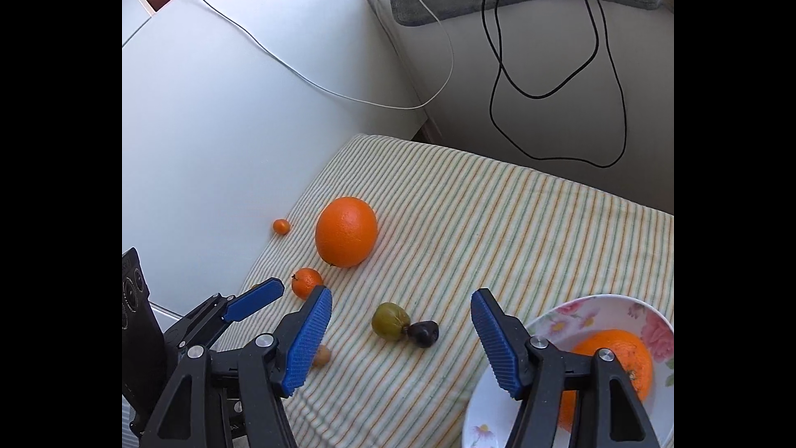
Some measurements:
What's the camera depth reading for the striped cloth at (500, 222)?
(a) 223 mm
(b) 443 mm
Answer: a
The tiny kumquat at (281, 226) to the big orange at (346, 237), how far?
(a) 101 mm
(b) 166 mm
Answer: b
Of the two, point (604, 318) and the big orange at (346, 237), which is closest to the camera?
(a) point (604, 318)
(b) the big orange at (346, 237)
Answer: a
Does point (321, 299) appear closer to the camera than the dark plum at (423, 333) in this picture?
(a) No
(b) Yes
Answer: b
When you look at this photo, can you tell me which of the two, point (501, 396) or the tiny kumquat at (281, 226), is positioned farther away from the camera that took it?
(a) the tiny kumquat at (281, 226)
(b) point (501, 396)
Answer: a
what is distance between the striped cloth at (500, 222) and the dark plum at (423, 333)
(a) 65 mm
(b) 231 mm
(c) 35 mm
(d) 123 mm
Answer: d
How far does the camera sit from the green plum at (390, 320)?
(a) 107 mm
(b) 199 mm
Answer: b
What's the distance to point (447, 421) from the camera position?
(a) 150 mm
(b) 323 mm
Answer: a
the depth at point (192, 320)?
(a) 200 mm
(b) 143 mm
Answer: b
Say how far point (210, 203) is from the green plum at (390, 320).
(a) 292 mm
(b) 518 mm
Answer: a
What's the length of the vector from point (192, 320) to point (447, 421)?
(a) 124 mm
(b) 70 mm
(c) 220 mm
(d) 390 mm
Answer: c
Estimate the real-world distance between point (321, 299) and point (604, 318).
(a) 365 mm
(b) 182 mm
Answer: b
